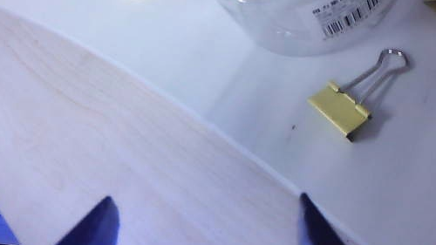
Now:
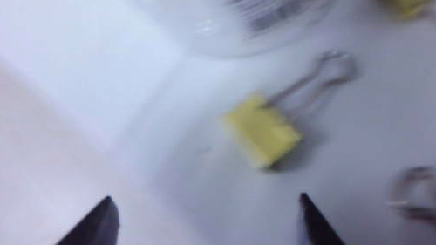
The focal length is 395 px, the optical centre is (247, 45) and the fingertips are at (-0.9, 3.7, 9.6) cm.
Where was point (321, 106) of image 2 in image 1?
[384, 91]
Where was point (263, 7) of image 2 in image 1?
[335, 16]
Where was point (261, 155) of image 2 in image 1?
[339, 129]
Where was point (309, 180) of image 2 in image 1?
[381, 146]
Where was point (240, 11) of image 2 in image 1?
[316, 20]
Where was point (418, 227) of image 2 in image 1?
out of view
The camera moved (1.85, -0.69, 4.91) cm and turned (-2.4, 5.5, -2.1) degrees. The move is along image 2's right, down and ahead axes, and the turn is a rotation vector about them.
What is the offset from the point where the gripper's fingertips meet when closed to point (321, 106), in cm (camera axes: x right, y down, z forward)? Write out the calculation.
Same point in image 1: (384, 91)
Lens distortion: small
Without the rotation = (384, 91) rotated by (2.4, -5.5, 2.1) degrees = (341, 77)
Shift in y = 77 - 106 = -29 px
Pixels from centre = 77 - 45 = 32 px
Depth = (focal length * move down - pixels from centre * move ahead) / shift = (395 * (-0.69) - 32 * 4.91) / (-29) = (-272.55 - 157.12) / (-29) = -429.67 / (-29) = 14.8 cm
Right of the camera = (x - centre x) * depth / focal length = (321 - 247) * 14.8 / 395 = 2.8 cm
Down from the camera = (y - centre y) * depth / focal length = (106 - 45) * 14.8 / 395 = 2.3 cm
From the fingertips = (right, down, depth) - fingertips = (2.8, 2.3, 14.8) - (-0.9, 3.7, 9.6) = (3.7, -1.4, 5.2) cm
Between the fingers? no
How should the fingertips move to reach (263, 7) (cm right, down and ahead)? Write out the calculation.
Same point in image 1: (335, 16)
Lens distortion: small
Without the rotation = (335, 16) rotated by (2.4, -5.5, 2.1) degrees = (297, 2)
Shift in x = 297 - 263 = 34 px
Pixels from centre = 297 - 247 = 50 px
Depth = (focal length * move right - pixels from centre * move ahead) / shift = (395 * 1.85 - 50 * 4.91) / 34 = (730.75 - 245.5) / 34 = 485.25 / 34 = 14.3 cm
Right of the camera = (x - centre x) * depth / focal length = (263 - 247) * 14.3 / 395 = 0.6 cm
Down from the camera = (y - centre y) * depth / focal length = (7 - 45) * 14.3 / 395 = -1.4 cm
From the fingertips = (right, down, depth) - fingertips = (0.6, -1.4, 14.3) - (-0.9, 3.7, 9.6) = (1.5, -5.1, 4.7) cm
Between the fingers? no
